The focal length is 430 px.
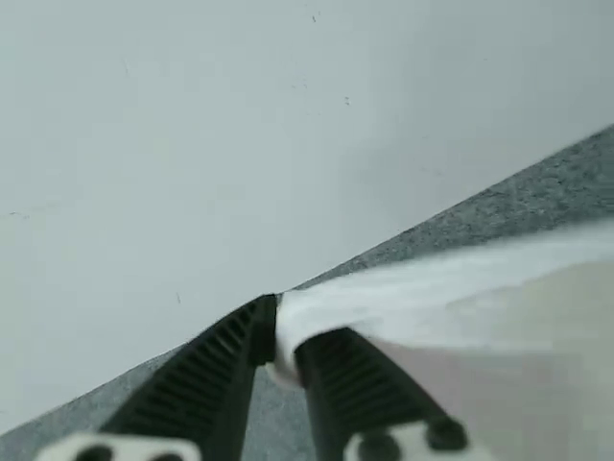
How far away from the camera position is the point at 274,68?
249 mm

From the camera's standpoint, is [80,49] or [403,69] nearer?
[80,49]

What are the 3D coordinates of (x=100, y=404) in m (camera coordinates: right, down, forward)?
(-0.196, 0.163, 0.413)

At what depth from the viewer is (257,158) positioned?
0.287m

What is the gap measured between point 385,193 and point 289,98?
0.110m

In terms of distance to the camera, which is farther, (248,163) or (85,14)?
(248,163)

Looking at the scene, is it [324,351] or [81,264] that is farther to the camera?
[81,264]

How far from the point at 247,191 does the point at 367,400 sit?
0.231 meters

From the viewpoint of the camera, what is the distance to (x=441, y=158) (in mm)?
317

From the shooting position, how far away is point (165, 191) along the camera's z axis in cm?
29.1

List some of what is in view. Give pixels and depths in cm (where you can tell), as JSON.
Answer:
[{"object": "pale wall", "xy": [289, 115], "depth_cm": 27.0}, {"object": "white shirt", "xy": [461, 318]}]

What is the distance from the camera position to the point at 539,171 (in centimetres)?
31.9

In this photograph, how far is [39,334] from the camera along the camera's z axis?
36.5 cm

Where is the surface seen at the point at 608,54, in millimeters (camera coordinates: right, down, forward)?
(204, -120, 291)

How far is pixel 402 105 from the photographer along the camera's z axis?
0.282 m

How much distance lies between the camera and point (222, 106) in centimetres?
25.7

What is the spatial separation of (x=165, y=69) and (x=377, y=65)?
122 mm

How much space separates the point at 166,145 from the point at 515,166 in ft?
0.840
